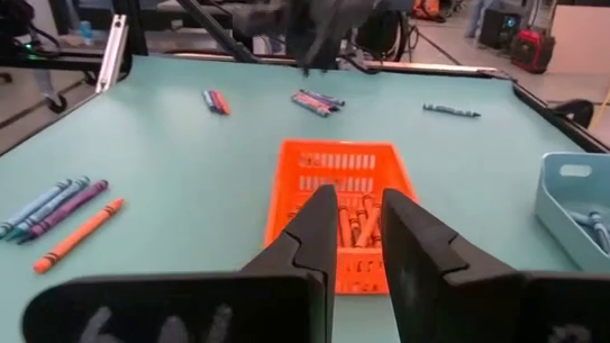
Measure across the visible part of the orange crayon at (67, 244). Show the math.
Actual span ≈ 8.6 cm
Endpoints: (36, 270), (122, 200)
Apparent span = √((122 - 36)² + (270 - 200)²) = 111 px
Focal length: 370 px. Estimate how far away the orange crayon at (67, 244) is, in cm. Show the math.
Depth = focal length · actual span / apparent span = 370 · 8.6 / 111 = 28.7 cm
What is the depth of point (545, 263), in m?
0.305
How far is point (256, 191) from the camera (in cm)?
37.4
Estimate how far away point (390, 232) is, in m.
0.088
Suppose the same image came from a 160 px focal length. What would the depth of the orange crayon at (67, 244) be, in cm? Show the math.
Depth = focal length · actual span / apparent span = 160 · 8.6 / 111 = 12.4 cm
